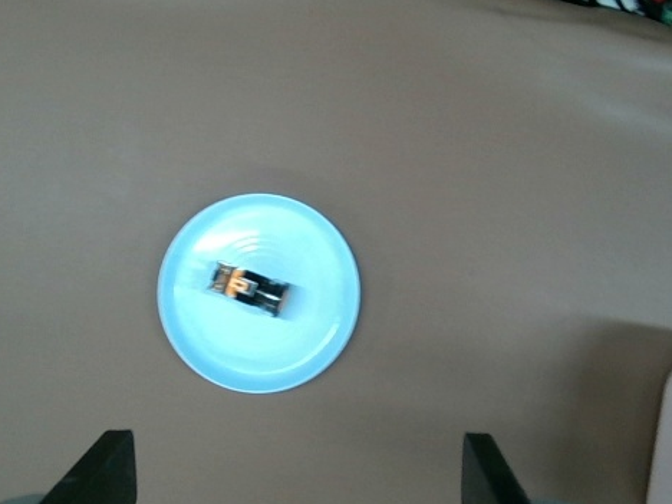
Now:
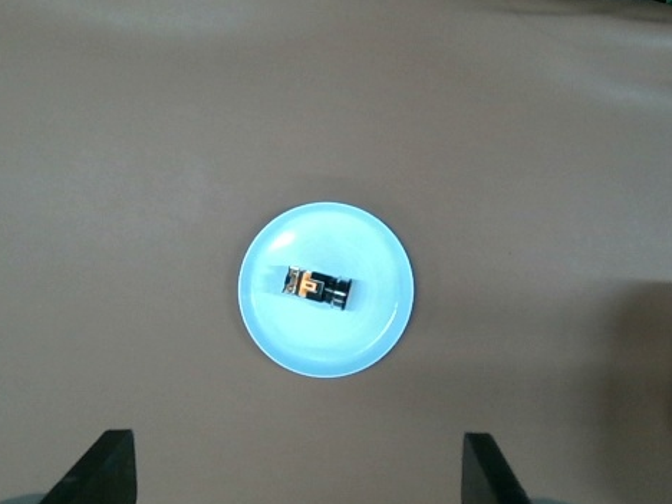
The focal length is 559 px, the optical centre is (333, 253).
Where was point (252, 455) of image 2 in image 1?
[154, 475]
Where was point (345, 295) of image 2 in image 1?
[278, 299]
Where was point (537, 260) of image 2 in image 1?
[500, 284]
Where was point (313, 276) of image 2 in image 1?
[245, 275]
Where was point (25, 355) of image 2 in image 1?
out of view
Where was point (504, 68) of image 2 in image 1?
[483, 70]
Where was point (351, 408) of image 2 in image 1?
[274, 431]
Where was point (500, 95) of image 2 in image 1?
[476, 99]
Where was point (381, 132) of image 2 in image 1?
[341, 125]
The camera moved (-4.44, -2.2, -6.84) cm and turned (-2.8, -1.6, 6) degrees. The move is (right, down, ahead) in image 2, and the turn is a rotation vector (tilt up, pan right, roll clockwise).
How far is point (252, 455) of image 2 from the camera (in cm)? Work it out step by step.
Same point in image 1: (154, 475)
Lens distortion: small
Corrected for the turn = (154, 475) rotated by (2.8, 1.6, -6) degrees = (196, 458)
Parallax in x = 196 − 252 = -56 px
Pixels from centre = 196 − 333 = -137 px
Depth = (focal length × move right − pixels from centre × move ahead) ÷ parallax = (559 × (-4.44) − (-137) × (-6.84)) ÷ (-56) = (-2481.96 − 937.08) ÷ (-56) = -3419.04 ÷ (-56) = 61.1 cm
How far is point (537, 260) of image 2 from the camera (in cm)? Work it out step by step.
Same point in image 1: (500, 284)
Lens distortion: small
Corrected for the turn = (500, 284) rotated by (2.8, 1.6, -6) degrees = (518, 238)
Parallax in y = 238 − 260 = -22 px
Pixels from centre = 238 − 253 = -15 px
Depth = (focal length × move down − pixels from centre × move ahead) ÷ parallax = (559 × (-2.2) − (-15) × (-6.84)) ÷ (-22) = (-1229.8 − 102.6) ÷ (-22) = -1332.4 ÷ (-22) = 60.6 cm
